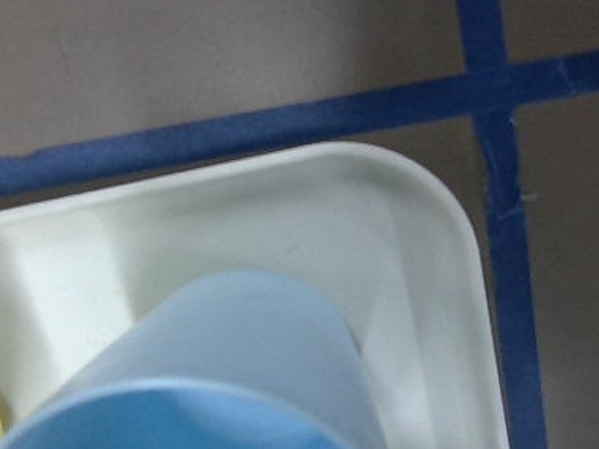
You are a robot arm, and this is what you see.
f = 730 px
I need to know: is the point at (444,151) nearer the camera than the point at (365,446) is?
No.
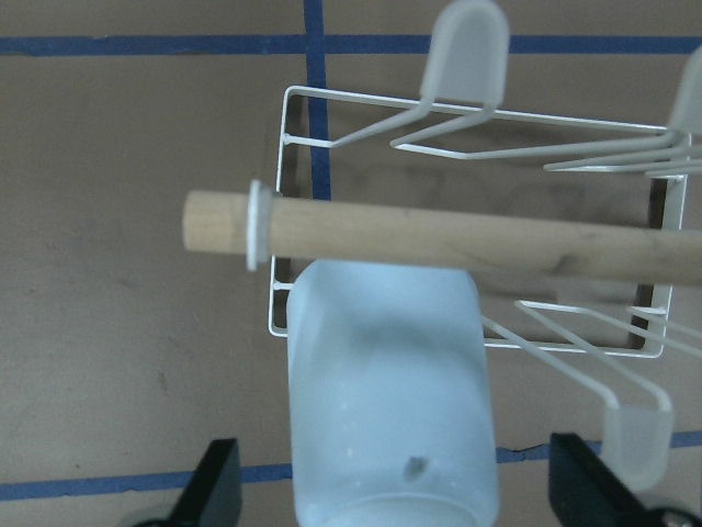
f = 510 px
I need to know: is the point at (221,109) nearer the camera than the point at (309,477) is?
No.
